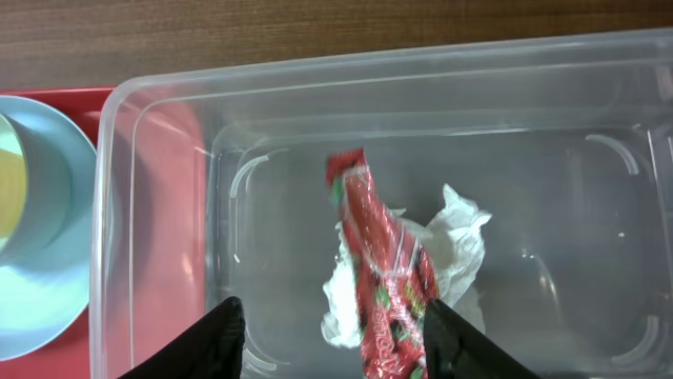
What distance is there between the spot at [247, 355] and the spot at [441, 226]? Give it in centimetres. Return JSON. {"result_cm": 15.5}
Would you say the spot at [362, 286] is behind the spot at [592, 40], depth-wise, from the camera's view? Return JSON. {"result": true}
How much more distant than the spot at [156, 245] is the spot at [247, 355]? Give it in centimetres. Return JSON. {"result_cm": 5.6}
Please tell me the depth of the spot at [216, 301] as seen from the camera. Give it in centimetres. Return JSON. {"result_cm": 23.5}
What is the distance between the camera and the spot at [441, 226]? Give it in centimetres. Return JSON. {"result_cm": 21.4}
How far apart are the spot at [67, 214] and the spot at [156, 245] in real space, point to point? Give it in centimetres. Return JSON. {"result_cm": 12.1}
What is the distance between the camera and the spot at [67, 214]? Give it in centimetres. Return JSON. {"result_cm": 24.3}
